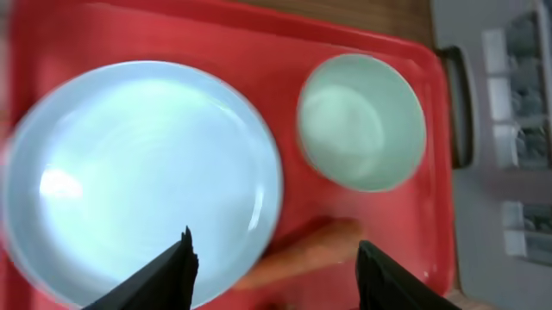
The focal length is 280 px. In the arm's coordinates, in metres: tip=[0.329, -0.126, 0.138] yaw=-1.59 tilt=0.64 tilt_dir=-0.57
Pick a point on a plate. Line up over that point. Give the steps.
Plate: at (144, 158)
Where the gripper would land: (210, 208)
Error right in the picture ≈ -0.052 m
Error up in the picture ≈ 0.039 m
Picture right, in the arm's axes = (cos(yaw), sin(yaw)) = (cos(-1.59), sin(-1.59)) = (-0.019, -1.000)
Picture up, in the arm's axes = (-sin(yaw), cos(yaw)) = (1.000, -0.019)
Move = error right × picture right + error up × picture up = -0.052 × (-0.019, -1.000) + 0.039 × (1.000, -0.019) = (0.040, 0.051) m
New position = tip + move = (0.329, -0.126) + (0.040, 0.051) = (0.369, -0.075) m
Distance to move = √(0.040² + 0.051²) = 0.065 m
Lined up already (within 0.02 m)? 0.065 ≥ 0.02, so no
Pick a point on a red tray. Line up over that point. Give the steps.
Red tray: at (257, 46)
Where the gripper would land: (210, 208)
Error right in the picture ≈ 0.037 m
Error up in the picture ≈ 0.146 m
Picture right, in the arm's axes = (cos(yaw), sin(yaw)) = (cos(-1.59), sin(-1.59)) = (-0.019, -1.000)
Picture up, in the arm's axes = (-sin(yaw), cos(yaw)) = (1.000, -0.019)
Move = error right × picture right + error up × picture up = 0.037 × (-0.019, -1.000) + 0.146 × (1.000, -0.019) = (0.145, -0.040) m
New position = tip + move = (0.329, -0.126) + (0.145, -0.040) = (0.474, -0.166) m
Distance to move = √(0.145² + (-0.040)²) = 0.150 m
Lined up already (within 0.02 m)? 0.150 ≥ 0.02, so no
